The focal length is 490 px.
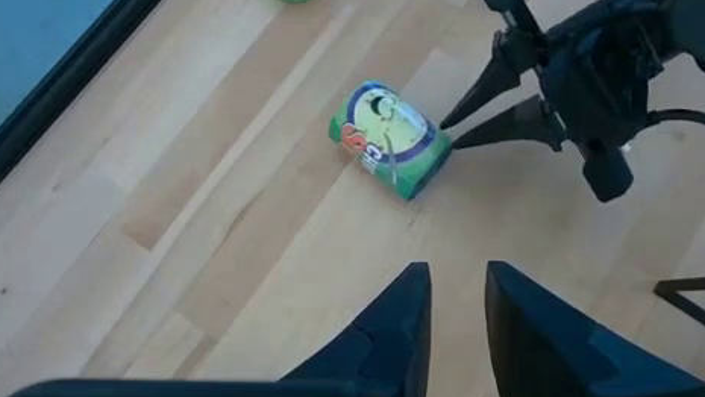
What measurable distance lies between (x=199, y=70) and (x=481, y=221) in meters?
0.290

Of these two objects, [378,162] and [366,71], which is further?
[366,71]

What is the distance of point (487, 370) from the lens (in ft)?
1.261

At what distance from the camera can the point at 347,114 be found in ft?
1.258

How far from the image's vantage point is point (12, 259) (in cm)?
44.2

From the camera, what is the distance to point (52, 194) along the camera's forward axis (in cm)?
45.2

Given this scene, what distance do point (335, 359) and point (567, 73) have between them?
259mm

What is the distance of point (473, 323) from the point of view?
39.3cm

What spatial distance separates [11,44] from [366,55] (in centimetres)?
144.6

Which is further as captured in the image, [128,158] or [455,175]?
[128,158]

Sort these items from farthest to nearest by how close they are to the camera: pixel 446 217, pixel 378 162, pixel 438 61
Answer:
pixel 438 61 > pixel 446 217 > pixel 378 162

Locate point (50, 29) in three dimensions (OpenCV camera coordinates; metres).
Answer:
(-0.838, -0.473, 1.463)

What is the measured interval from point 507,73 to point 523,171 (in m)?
0.123

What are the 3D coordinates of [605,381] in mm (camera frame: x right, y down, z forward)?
(30, 22, 55)

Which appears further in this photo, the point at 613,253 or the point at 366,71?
the point at 366,71

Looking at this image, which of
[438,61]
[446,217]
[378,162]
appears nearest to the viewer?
[378,162]

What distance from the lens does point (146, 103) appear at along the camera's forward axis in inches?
18.27

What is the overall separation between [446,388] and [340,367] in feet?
1.169

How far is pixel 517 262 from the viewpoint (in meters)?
0.400

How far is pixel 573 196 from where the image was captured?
1.334 feet

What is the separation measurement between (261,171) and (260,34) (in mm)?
134

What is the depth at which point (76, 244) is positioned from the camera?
0.441 m

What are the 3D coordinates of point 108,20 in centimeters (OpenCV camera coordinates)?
(-21.8, -16.1, 46.6)
